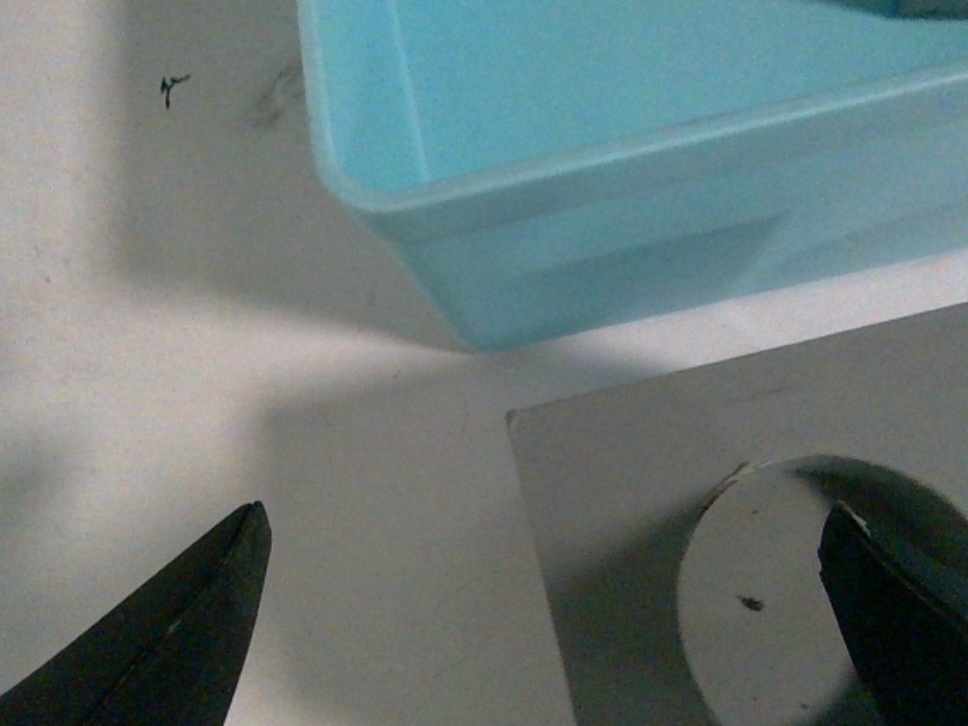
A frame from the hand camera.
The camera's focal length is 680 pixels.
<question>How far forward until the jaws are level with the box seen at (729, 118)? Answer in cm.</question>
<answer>About 3.5 centimeters.</answer>
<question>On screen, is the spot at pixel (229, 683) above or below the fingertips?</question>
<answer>The spot at pixel (229, 683) appears below the fingertips in the photo.</answer>
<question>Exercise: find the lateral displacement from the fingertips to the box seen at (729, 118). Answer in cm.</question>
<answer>3.2 centimeters to the right or so.</answer>
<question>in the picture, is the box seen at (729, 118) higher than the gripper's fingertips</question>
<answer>Yes.</answer>
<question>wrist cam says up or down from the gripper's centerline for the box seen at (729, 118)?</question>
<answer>The answer is up.</answer>
